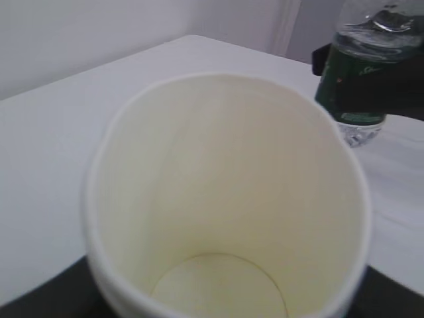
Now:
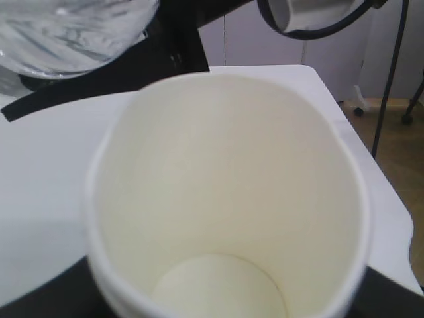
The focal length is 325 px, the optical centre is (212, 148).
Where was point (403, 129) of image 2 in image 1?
out of view
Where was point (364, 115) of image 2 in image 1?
out of view
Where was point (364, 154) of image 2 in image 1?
out of view
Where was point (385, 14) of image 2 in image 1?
out of view
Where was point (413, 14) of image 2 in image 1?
out of view
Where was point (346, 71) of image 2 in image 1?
out of view
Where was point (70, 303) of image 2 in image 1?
on the gripper
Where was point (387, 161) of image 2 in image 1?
out of view
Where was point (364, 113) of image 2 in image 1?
out of view
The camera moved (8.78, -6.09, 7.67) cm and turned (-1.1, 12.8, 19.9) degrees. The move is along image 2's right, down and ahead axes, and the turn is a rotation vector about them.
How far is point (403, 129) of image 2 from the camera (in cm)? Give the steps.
Match in image 1: out of view, so can't triangulate
Depth ≈ 171.2 cm
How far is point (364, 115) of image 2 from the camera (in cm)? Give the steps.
Match in image 1: out of view, so can't triangulate
Depth ≈ 183.7 cm
